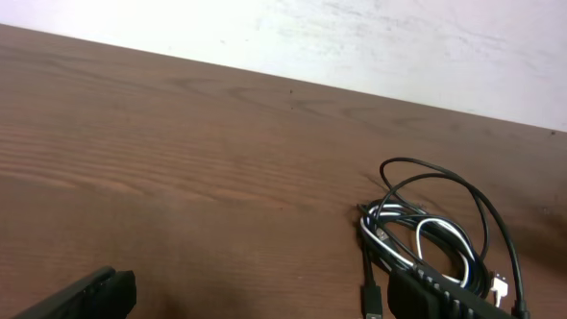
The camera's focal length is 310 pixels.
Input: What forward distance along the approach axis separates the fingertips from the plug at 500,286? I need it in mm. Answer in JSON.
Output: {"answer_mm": 162}
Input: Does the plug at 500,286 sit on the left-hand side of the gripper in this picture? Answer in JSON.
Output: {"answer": false}
